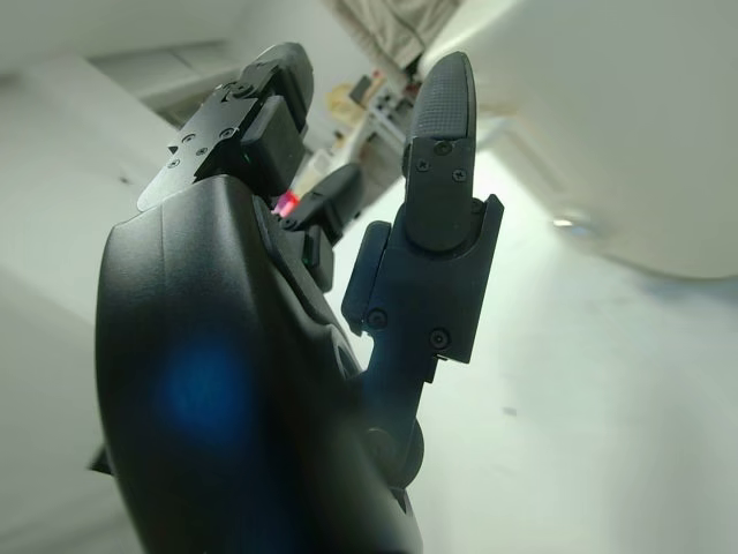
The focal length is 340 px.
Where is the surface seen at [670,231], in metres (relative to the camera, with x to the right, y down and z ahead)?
(0.129, -0.015, 0.140)

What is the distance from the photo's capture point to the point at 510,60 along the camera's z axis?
12.2cm

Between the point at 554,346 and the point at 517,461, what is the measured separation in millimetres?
67

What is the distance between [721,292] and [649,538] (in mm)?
109

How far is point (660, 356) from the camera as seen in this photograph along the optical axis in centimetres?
15.7

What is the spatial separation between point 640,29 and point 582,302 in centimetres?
14.5

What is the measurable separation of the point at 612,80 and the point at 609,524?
0.17m

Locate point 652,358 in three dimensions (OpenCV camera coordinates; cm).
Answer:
(13.7, 4.2, 15.9)

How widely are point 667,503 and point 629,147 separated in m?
0.14

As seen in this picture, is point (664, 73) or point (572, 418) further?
point (572, 418)

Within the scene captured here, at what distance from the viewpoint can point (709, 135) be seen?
115 mm

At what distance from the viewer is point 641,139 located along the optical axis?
0.12 metres

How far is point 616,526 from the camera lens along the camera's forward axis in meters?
0.13

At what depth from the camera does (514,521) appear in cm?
16.5

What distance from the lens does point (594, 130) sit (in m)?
0.13

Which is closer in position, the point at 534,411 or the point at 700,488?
the point at 700,488

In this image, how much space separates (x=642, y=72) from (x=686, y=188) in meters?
0.05

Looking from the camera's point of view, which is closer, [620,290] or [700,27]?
[700,27]

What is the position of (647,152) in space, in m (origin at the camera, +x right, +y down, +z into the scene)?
(0.105, -0.042, 0.124)

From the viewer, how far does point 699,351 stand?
0.14 metres

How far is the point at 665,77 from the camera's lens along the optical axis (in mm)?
109
